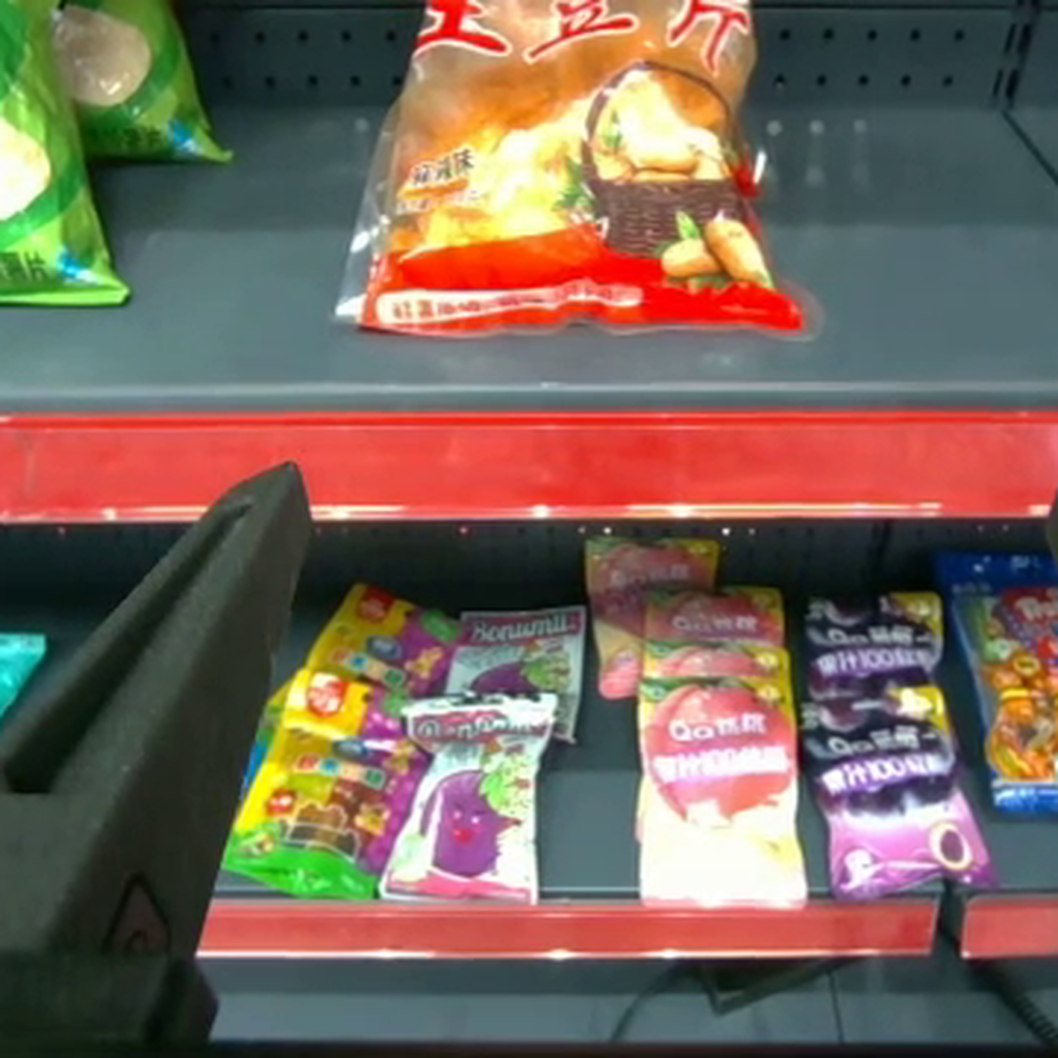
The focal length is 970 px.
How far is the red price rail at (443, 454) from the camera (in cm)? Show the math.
Physical size ≈ 3.8 cm
Edge pixels: (443, 414), (443, 517)
Apparent size = 517 − 414 = 103 px
Depth = focal length × physical size / apparent size = 970 × 3.8 / 103 = 35.8 cm
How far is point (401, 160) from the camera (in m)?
0.39
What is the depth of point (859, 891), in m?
0.64
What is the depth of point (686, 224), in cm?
37.4
